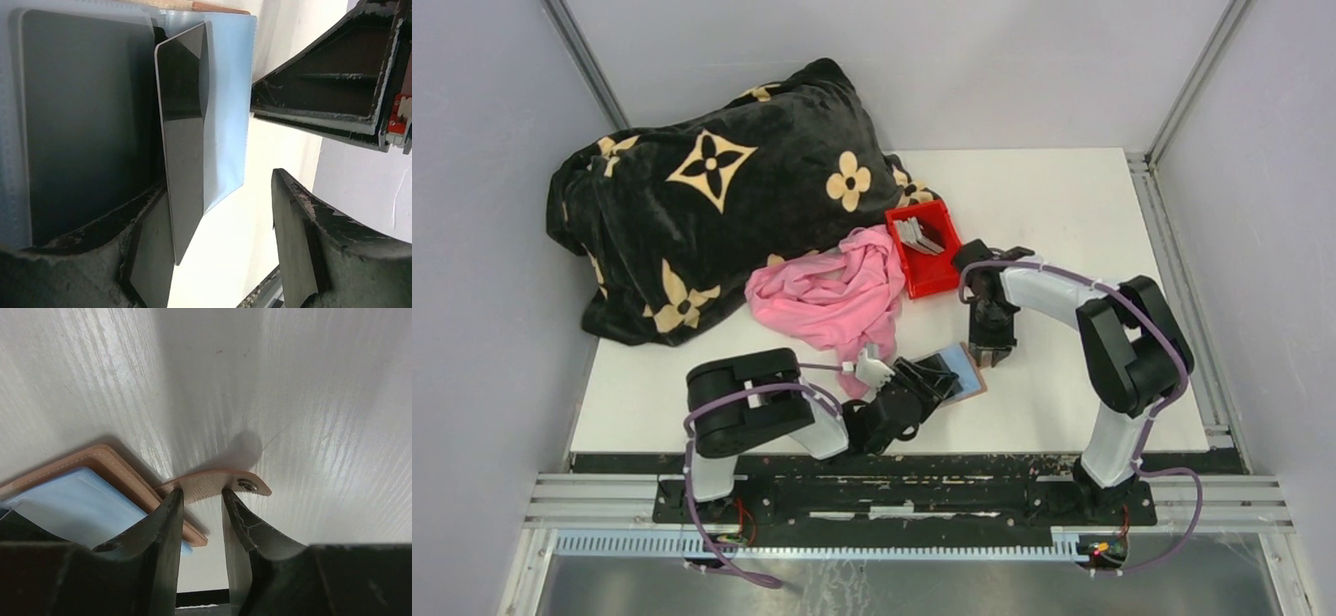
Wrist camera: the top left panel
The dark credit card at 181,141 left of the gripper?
yep
